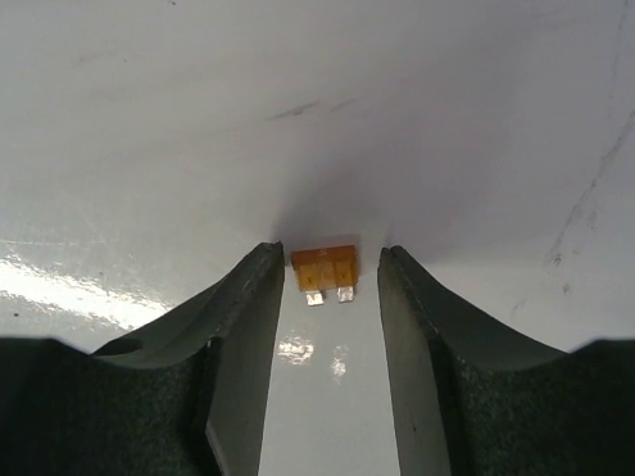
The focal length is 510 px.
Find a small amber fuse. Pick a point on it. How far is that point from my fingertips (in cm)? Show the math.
Where the fingertips would meet: pixel (320, 254), depth ~ 14.9 cm
Small amber fuse: pixel (323, 270), depth ~ 14.9 cm
Ahead = object depth - fingertip depth = 14.9 - 14.9 = 0.0 cm
Right of the fingertips ~ 0.1 cm
Down from the fingertips ~ 0.5 cm
Distance = sqrt(ahead**2 + right**2 + down**2) = sqrt(0.0**2 + 0.1**2 + 0.5**2) = 0.5 cm
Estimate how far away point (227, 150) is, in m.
0.140
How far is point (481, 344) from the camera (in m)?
0.075
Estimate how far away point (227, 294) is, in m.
0.099
